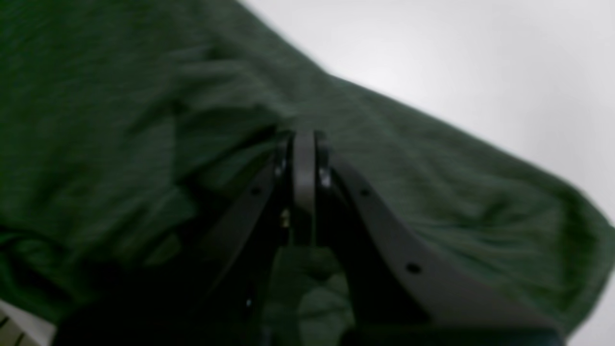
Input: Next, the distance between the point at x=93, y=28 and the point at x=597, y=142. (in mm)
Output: The distance is about 268 mm.
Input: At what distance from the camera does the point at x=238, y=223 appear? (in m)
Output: The depth is 0.071 m.
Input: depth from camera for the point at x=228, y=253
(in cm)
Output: I'd estimate 6.1 cm.
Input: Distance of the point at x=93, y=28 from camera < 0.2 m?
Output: yes
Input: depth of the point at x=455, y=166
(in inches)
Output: Approximately 5.2 in.
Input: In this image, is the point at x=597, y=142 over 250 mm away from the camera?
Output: no
